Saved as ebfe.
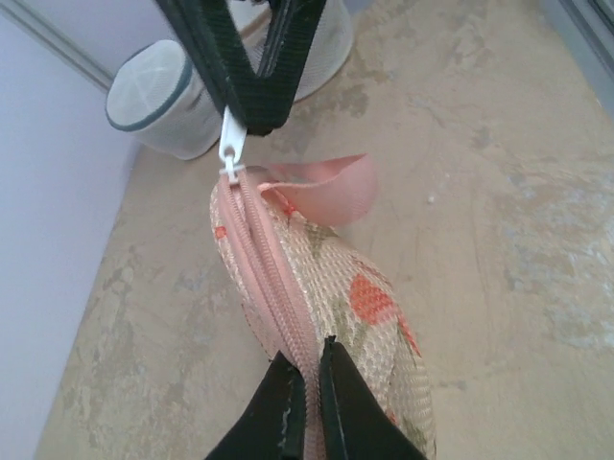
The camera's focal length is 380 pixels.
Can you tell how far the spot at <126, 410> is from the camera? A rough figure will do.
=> around 43 cm
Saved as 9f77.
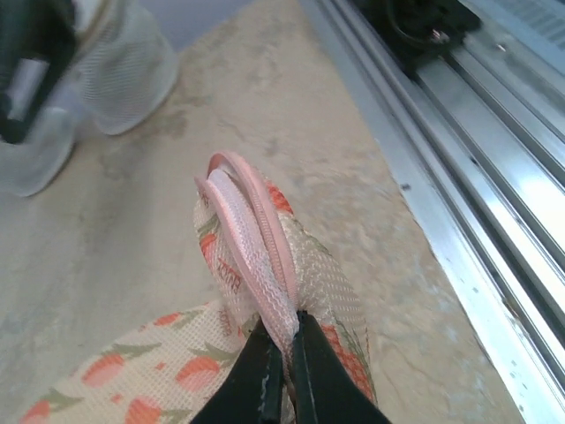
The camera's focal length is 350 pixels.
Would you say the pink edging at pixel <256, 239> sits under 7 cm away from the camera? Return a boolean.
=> false
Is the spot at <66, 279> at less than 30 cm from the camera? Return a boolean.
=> false
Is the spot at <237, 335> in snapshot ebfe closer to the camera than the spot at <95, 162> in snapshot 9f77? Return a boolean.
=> true
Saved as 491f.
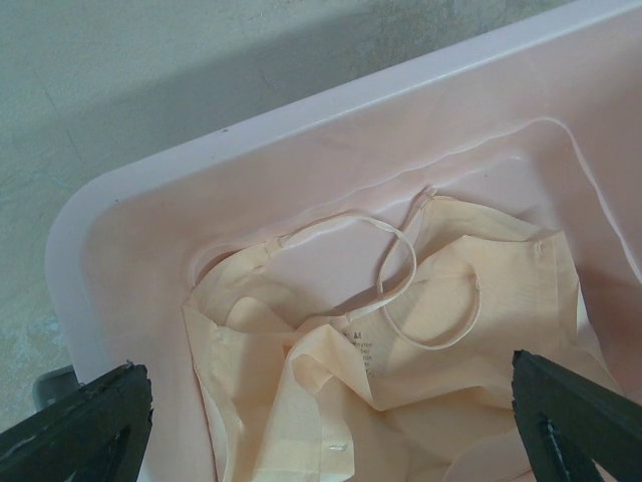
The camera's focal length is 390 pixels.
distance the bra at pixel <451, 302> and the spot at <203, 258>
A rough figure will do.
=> around 16 cm
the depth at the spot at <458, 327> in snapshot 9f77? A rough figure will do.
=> around 19 cm
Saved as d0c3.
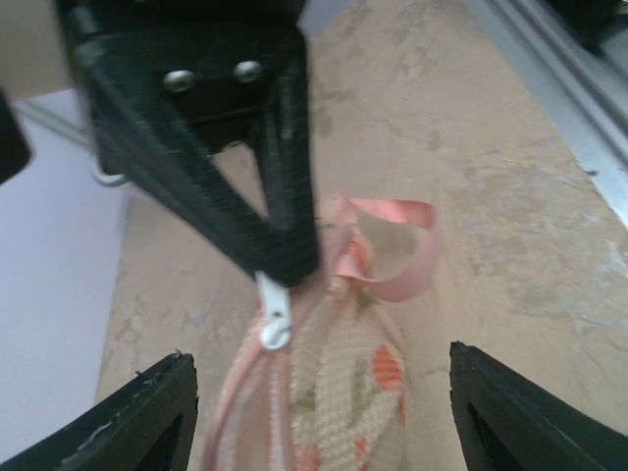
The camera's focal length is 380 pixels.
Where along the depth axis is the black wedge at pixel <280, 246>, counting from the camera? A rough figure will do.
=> around 11 cm
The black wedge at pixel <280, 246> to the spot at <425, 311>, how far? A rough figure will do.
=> around 23 cm
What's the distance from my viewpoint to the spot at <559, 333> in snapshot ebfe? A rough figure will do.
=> around 24 cm
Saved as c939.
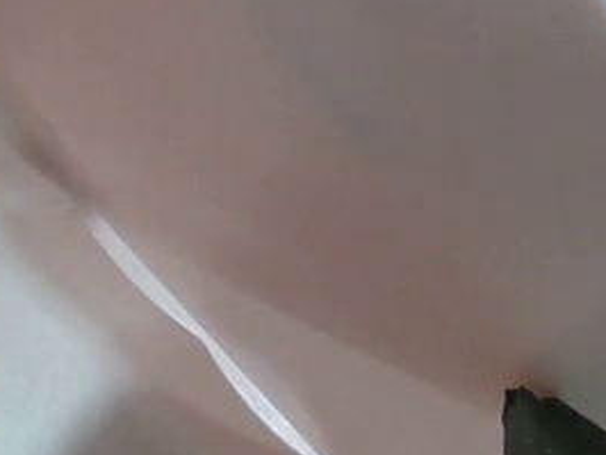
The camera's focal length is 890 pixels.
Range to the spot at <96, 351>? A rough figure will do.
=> around 18 cm
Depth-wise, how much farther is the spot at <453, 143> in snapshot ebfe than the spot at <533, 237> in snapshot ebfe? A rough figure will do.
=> around 8 cm
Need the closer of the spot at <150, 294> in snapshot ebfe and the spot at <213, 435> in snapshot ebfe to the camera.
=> the spot at <213, 435> in snapshot ebfe
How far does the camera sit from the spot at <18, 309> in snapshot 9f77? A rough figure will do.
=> around 41 cm
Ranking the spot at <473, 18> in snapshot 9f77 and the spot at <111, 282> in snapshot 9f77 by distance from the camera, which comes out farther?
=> the spot at <111, 282> in snapshot 9f77
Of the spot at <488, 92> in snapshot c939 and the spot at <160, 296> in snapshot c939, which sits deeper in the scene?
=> the spot at <160, 296> in snapshot c939
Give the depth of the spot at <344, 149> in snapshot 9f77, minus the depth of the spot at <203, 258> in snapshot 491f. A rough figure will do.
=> 5 cm
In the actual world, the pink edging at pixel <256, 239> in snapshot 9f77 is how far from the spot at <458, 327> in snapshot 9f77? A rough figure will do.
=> around 15 cm
